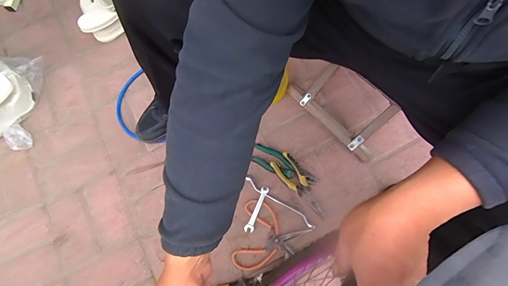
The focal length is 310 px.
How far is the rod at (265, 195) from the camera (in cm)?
78.0
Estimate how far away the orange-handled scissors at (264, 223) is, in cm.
75.5
